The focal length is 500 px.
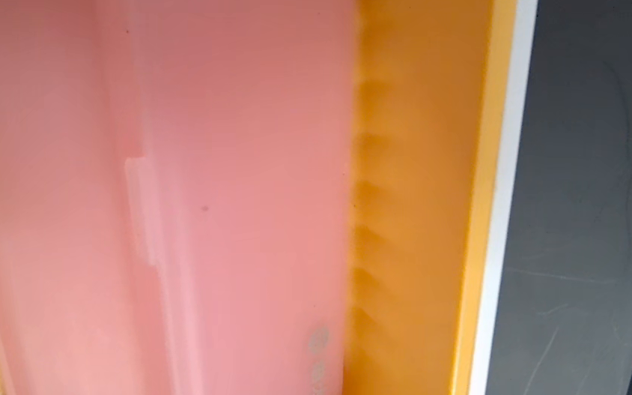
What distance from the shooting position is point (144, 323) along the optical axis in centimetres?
14.8

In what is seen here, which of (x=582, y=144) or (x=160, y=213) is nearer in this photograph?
(x=160, y=213)

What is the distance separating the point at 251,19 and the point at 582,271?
0.418 feet

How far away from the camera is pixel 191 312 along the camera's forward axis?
0.140 metres

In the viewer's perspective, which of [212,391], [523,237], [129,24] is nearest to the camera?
[129,24]

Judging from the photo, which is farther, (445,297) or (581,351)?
(581,351)

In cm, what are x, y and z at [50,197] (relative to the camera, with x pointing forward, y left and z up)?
(13.5, 7.4, -0.1)

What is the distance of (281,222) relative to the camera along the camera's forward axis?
15.3 centimetres

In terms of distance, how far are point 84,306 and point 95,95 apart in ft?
0.188

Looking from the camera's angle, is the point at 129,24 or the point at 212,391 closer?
the point at 129,24

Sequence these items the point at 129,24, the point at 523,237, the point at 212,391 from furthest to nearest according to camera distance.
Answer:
the point at 523,237 > the point at 212,391 > the point at 129,24

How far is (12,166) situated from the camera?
0.429 ft

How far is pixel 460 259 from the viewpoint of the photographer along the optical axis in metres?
0.136

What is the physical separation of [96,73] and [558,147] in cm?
13.6

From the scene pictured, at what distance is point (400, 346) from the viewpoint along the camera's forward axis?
0.165 m

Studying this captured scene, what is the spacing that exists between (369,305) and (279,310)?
0.126 ft

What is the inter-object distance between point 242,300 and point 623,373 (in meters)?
0.133

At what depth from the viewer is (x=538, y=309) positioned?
178 mm

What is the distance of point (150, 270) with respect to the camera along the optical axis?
13.6 cm

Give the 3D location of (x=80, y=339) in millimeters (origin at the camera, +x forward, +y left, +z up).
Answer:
(145, 73, -41)

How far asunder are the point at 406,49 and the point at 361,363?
4.15 inches

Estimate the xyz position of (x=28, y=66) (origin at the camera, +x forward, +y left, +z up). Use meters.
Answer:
(0.128, 0.073, 0.030)

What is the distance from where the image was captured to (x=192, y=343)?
5.60 inches
